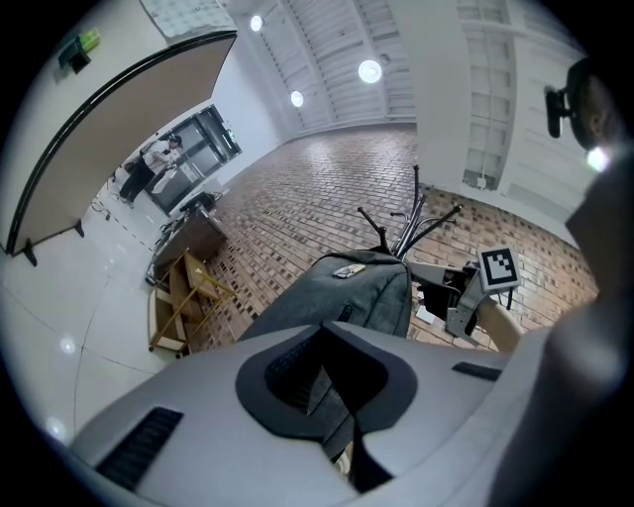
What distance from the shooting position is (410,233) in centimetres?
45.3

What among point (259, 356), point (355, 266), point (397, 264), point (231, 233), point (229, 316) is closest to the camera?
point (259, 356)

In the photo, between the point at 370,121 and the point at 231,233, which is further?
the point at 370,121

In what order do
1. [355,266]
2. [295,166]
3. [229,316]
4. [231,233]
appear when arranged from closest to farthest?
1. [355,266]
2. [229,316]
3. [231,233]
4. [295,166]

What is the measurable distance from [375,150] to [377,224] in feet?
5.23

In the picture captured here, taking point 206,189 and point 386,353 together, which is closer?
point 386,353

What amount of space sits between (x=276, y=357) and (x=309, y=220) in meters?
1.30

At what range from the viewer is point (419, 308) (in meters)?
0.62

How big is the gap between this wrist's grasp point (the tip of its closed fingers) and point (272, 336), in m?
0.04

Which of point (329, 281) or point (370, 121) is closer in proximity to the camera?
point (329, 281)

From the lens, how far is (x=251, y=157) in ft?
12.99

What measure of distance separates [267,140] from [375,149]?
3880mm

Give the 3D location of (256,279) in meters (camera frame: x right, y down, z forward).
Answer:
(-0.487, 0.215, 1.106)

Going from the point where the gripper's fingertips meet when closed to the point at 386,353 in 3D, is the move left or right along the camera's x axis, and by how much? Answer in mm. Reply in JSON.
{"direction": "right", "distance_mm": 26}

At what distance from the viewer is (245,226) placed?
1681 millimetres

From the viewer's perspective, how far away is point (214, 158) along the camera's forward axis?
3.29 meters

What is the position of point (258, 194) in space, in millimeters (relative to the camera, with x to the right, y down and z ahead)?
(-941, -903, 2152)

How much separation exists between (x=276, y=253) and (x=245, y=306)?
0.47 m

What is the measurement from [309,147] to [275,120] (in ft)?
7.84

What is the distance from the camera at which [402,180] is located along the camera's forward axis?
1244 mm

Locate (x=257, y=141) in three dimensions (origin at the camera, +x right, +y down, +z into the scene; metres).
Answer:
(-1.905, -3.464, 3.819)

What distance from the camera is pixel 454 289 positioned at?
0.580ft

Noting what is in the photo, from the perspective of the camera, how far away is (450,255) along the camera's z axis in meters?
0.70

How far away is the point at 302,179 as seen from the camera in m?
1.92

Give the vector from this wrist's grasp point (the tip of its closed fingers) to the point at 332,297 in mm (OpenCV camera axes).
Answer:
(15, 21, 128)

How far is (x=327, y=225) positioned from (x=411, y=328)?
0.92 meters

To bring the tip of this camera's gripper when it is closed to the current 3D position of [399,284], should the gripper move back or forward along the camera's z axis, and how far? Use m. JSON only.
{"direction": "forward", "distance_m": 0.114}
